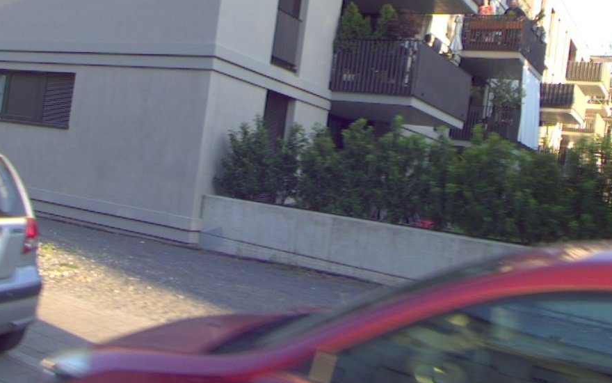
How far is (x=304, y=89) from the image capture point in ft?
46.4

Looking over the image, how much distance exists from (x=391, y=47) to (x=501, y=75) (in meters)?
11.8

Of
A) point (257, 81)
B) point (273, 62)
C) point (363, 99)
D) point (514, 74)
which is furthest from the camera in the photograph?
point (514, 74)

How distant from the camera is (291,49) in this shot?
13.9 metres

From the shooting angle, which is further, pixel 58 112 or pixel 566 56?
pixel 566 56

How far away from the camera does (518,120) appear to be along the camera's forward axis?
2240 cm

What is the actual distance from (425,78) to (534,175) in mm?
5755

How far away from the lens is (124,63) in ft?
41.0

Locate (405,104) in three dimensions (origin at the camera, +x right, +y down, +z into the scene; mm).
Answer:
(2083, -1757, 14405)

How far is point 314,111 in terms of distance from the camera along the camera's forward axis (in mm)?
14750

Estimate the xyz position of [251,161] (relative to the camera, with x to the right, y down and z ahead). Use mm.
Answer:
(-925, -499, 11572)

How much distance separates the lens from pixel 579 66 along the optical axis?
4031 centimetres

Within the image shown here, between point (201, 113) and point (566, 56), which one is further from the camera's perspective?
point (566, 56)

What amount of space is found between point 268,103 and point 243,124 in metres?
2.12

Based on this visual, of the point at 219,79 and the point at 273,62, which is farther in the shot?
the point at 273,62

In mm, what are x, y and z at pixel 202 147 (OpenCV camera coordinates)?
(-1771, -716, 11573)

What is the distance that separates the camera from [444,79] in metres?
15.6

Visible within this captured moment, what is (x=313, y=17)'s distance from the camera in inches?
562

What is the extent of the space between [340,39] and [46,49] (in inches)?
244

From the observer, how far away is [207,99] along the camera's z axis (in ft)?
38.0

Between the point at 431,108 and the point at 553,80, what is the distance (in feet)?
82.4

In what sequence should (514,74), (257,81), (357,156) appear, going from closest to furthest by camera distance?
1. (357,156)
2. (257,81)
3. (514,74)

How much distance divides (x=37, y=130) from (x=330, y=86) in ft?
20.6
